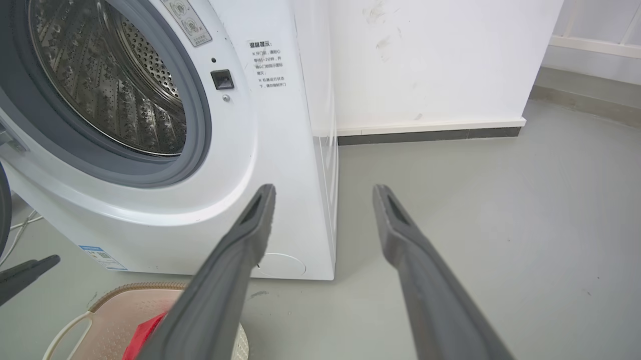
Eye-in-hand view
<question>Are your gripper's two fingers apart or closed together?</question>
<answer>The two fingers are apart, with a gap between them.</answer>
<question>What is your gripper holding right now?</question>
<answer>Nothing</answer>
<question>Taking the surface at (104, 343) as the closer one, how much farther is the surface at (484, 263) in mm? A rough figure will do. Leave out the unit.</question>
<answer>128</answer>
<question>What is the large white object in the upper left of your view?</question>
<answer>A front-loading washing machine</answer>
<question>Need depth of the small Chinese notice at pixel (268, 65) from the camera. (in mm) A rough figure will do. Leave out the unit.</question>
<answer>257</answer>
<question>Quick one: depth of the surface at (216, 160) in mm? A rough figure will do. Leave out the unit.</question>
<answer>375</answer>
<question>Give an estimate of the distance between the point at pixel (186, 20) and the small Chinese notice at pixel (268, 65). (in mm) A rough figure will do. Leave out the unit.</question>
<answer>97</answer>
